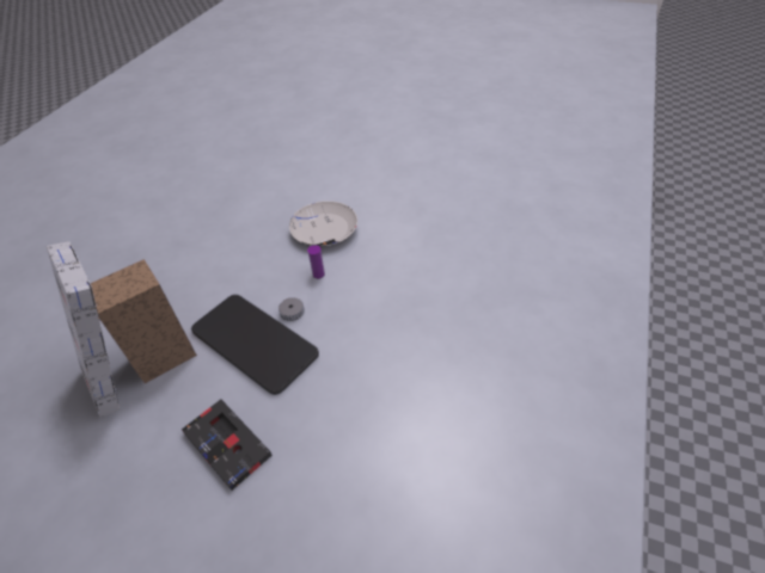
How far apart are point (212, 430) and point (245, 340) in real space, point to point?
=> approximately 4.7 in
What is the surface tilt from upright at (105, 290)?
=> approximately 90 degrees
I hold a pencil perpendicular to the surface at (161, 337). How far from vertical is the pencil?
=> approximately 90 degrees
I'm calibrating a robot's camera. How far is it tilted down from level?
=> approximately 47 degrees
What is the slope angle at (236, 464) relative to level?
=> approximately 0 degrees
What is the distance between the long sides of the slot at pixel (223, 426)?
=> approximately 0.7 in
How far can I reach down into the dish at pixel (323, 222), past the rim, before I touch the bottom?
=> approximately 0.5 in
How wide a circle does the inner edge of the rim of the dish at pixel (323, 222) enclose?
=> approximately 3.9 in
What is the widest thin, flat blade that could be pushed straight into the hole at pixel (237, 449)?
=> approximately 0.4 in
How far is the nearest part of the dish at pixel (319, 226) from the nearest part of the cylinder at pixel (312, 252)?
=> approximately 1.3 in
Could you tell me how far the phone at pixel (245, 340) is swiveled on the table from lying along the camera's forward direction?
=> approximately 49 degrees
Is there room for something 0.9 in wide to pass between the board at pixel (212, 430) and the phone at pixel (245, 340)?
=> yes
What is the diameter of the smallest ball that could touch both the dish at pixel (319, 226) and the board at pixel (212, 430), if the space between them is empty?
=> approximately 10.0 in
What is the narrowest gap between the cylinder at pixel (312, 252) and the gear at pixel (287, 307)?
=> approximately 1.9 in
